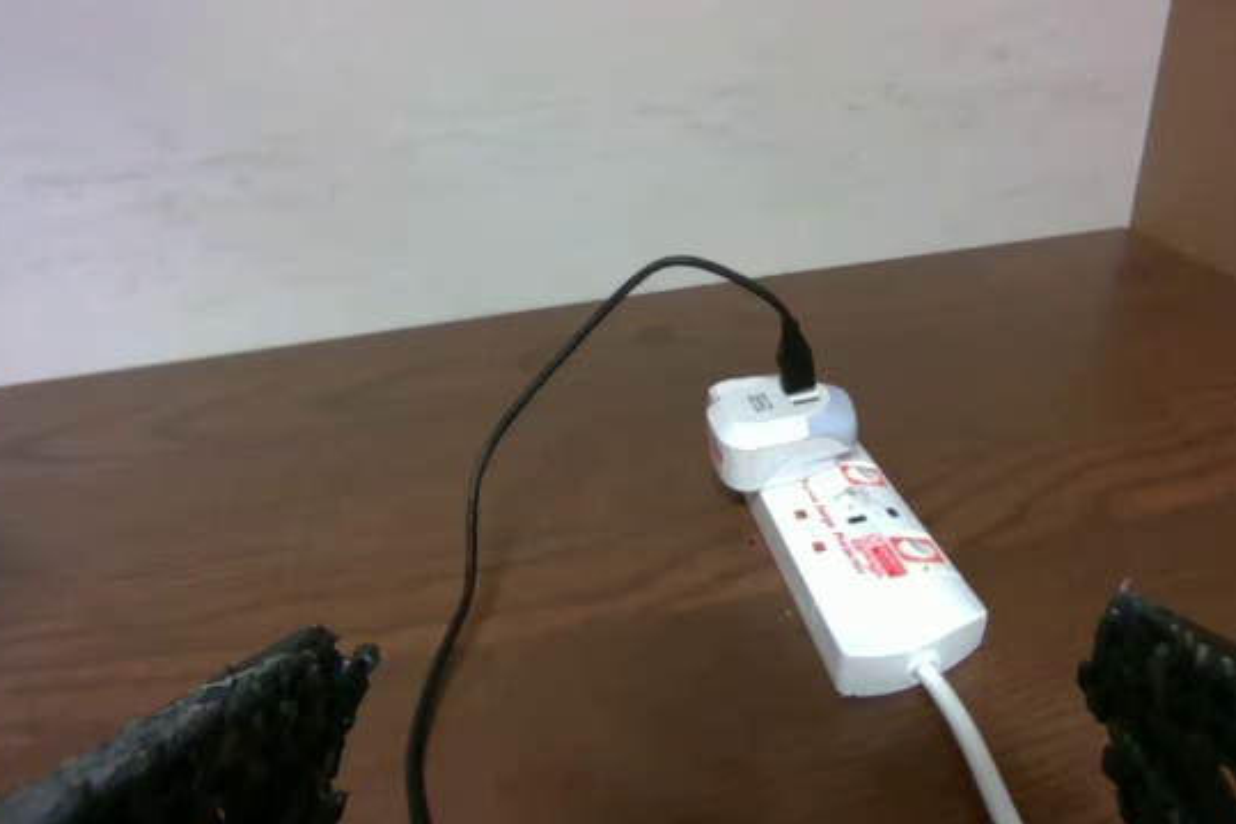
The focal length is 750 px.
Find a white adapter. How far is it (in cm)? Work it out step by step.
Pixel: (780, 434)
Opposite edges: (712, 439), (853, 421)
Size in pixels = sqrt((853 - 712)^2 + (439 - 421)^2) = 142 px
Actual size: about 6.7 cm
Distance from the camera = focal length * actual size / size in pixels = 750 * 6.7 / 142 = 35.4 cm
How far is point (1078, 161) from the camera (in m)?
0.641
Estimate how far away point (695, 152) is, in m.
0.570
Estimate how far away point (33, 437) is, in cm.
48.3
